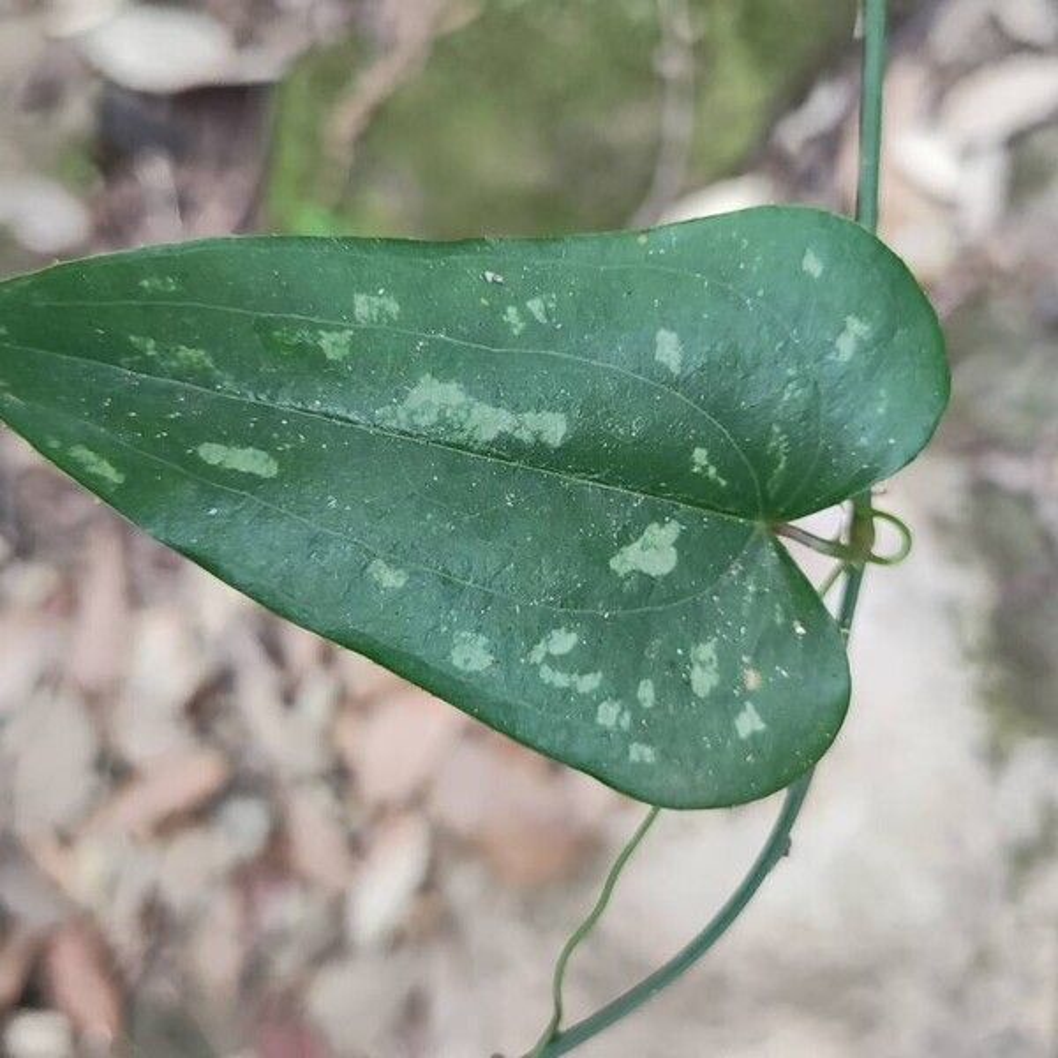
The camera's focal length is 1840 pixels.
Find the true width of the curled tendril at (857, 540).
5 mm.
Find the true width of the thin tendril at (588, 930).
1 mm.
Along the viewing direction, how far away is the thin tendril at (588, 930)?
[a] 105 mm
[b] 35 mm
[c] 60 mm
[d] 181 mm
[d]
